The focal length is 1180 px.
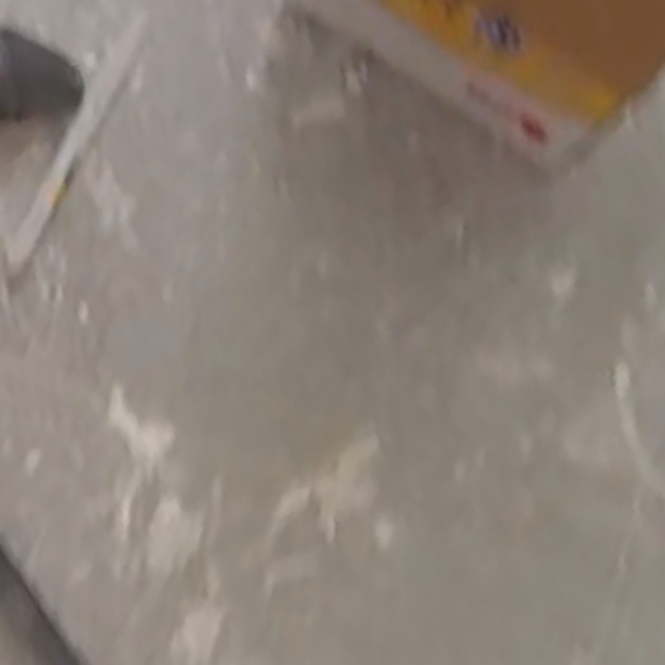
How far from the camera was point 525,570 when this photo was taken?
1.102 m

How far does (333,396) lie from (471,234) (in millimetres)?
219

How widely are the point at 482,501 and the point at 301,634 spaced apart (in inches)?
8.09

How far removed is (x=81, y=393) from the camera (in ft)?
3.567

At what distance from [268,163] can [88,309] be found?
0.233 m

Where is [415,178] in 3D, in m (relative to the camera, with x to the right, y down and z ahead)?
(0.080, -0.155, 1.200)

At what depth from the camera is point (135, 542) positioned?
1062mm

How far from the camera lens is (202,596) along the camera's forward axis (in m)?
1.059

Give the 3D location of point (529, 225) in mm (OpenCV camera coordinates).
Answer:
(189, -107, 1200)

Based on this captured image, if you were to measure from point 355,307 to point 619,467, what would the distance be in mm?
283

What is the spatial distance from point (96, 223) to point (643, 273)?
53.2cm

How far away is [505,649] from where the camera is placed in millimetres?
1091

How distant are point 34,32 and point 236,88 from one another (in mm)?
214

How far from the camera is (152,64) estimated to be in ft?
3.869

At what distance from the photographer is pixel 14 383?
107.3 cm

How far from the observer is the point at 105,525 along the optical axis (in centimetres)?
106.0

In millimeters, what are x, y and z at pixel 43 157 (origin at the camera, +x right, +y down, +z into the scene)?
(-282, -171, 1123)

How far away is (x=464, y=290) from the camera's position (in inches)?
46.57
